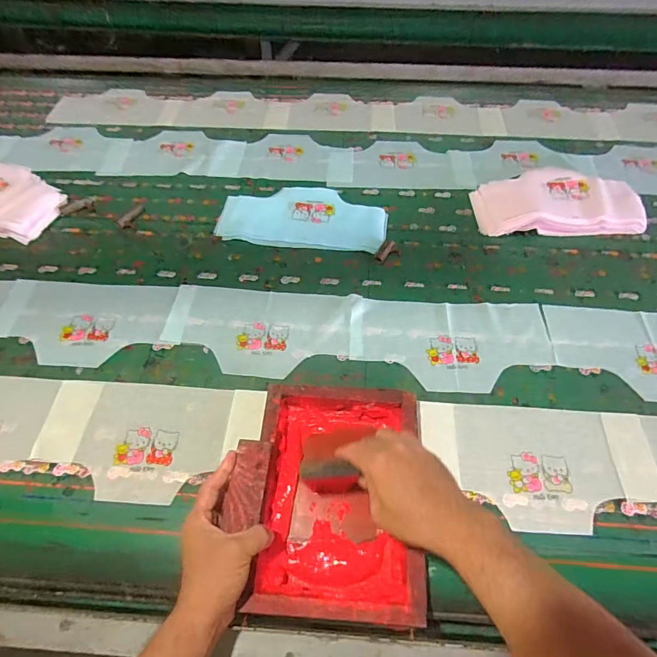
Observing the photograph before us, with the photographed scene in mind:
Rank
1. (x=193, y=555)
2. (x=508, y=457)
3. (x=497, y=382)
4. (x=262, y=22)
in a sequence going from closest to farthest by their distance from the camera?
(x=193, y=555)
(x=508, y=457)
(x=497, y=382)
(x=262, y=22)

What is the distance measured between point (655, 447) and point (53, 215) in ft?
3.79

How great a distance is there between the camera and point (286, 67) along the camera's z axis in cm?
118.1

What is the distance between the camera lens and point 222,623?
1.342ft

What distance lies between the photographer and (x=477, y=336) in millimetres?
671

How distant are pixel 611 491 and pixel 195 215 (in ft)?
2.85

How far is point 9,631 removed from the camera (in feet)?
1.54

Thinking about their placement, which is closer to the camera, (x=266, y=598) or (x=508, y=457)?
(x=266, y=598)

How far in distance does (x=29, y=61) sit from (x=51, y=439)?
4.071 feet

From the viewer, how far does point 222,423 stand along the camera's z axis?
593mm

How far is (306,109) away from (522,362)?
2.717 ft

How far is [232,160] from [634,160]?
37.07 inches

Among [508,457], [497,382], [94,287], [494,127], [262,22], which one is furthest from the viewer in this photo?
[262,22]

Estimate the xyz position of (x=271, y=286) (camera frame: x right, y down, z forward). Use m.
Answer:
(-0.104, -0.076, 0.732)

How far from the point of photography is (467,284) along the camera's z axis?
0.73m

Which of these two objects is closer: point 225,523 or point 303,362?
point 225,523

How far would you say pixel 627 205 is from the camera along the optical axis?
80.1 centimetres

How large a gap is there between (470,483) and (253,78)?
1.21 metres

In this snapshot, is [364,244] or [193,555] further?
[364,244]

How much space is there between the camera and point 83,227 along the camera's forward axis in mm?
833

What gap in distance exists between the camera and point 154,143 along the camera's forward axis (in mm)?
1003

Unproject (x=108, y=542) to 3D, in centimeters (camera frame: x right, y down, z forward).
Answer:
(-27.7, 27.0, 50.7)

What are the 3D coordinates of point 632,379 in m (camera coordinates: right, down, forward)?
(0.477, 0.080, 0.632)
